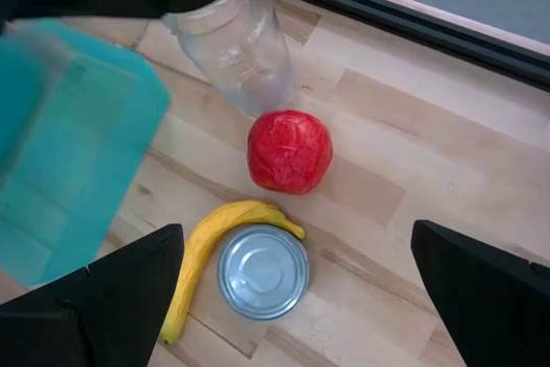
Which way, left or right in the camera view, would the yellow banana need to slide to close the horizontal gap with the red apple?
Right.
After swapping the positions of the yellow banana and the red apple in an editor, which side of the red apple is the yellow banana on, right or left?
Right.
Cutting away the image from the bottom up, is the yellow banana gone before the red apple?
Yes.
